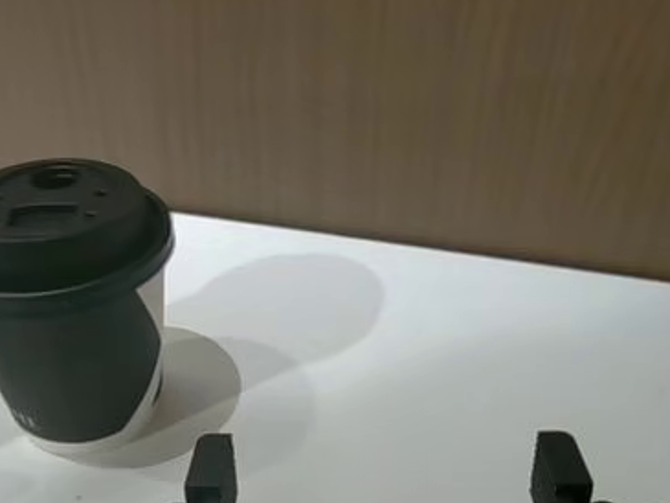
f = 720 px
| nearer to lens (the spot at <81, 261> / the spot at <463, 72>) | the spot at <81, 261> |
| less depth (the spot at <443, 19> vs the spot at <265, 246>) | the spot at <443, 19> |
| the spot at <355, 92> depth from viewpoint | 41 centimetres |
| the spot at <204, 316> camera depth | 40 centimetres |
